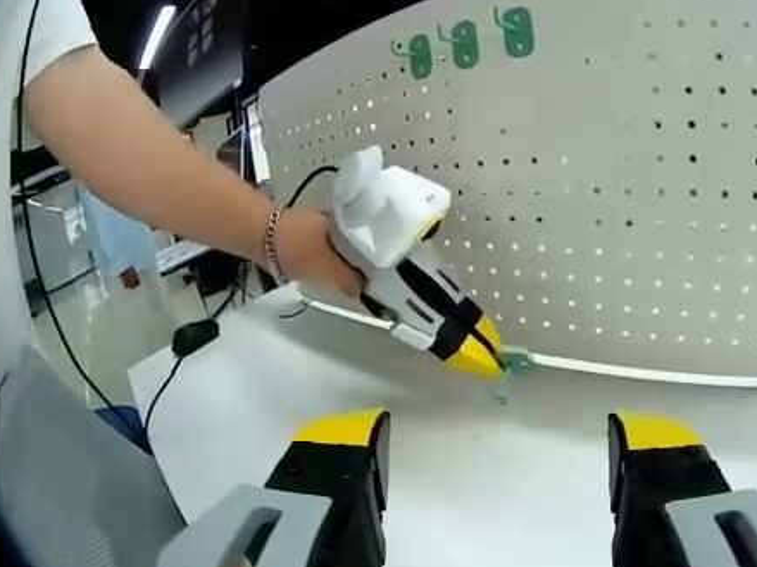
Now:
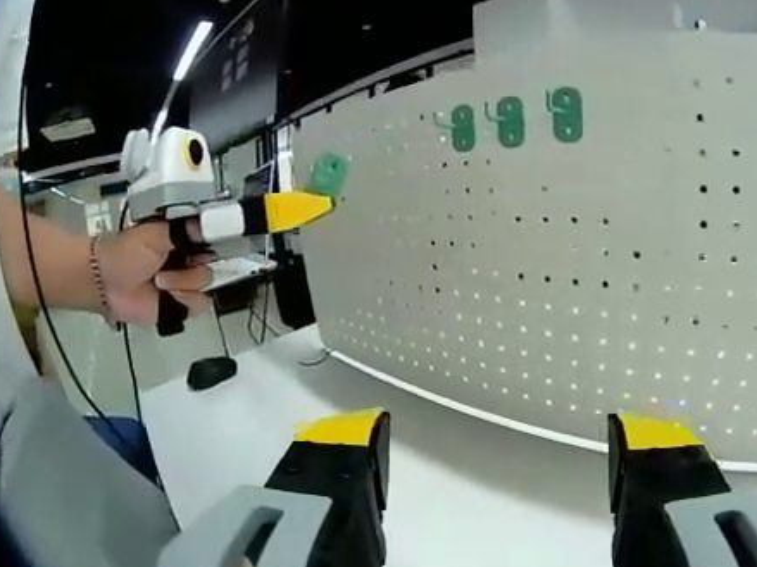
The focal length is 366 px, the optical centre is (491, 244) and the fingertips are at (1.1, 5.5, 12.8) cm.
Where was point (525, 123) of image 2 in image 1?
[478, 44]
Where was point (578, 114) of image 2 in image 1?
[528, 30]
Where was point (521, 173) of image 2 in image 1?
[478, 91]
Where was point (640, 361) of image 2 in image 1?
[608, 295]
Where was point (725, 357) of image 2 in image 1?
[692, 285]
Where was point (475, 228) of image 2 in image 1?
[436, 150]
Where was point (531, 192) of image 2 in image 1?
[488, 109]
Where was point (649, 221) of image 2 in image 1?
[605, 132]
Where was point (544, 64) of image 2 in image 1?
out of view
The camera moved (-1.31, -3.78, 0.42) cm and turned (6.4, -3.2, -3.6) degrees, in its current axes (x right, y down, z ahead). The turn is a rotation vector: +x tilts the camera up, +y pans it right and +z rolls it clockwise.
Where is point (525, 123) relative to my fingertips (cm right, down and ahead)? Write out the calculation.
Match in image 1: (478, 44)
Lens distortion: too large to triangulate
Estimated depth ≈ 29.5 cm
Right of the camera ≈ 2.8 cm
Down from the camera ≈ -10.2 cm
Offset = (right, down, depth) - fingertips = (2.8, -10.2, 29.5) - (1.1, 5.5, 12.8) = (1.7, -15.7, 16.7) cm
Between the fingers? no
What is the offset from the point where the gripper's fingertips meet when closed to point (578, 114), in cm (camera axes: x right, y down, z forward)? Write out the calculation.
Match in image 1: (528, 30)
Lens distortion: too large to triangulate
Estimated depth ≈ 26.9 cm
Right of the camera ≈ 6.8 cm
Down from the camera ≈ -10.2 cm
Offset = (right, down, depth) - fingertips = (6.8, -10.2, 26.9) - (1.1, 5.5, 12.8) = (5.7, -15.7, 14.1) cm
Between the fingers? no
